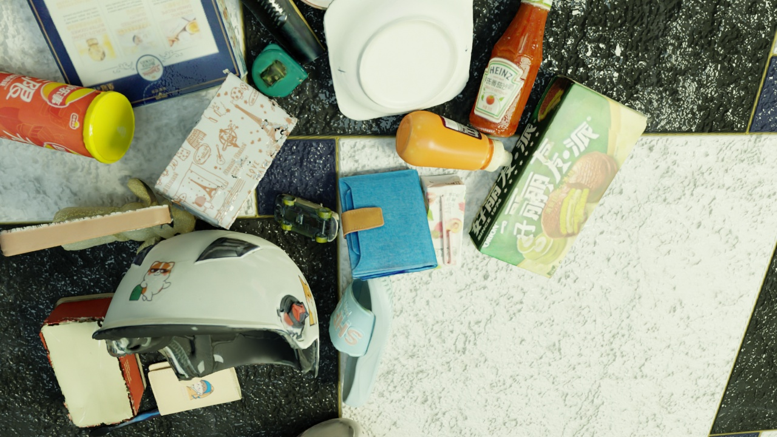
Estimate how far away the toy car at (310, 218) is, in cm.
68.6
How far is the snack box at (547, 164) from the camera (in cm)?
71.2
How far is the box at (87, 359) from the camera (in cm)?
73.0
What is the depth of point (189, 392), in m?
0.78
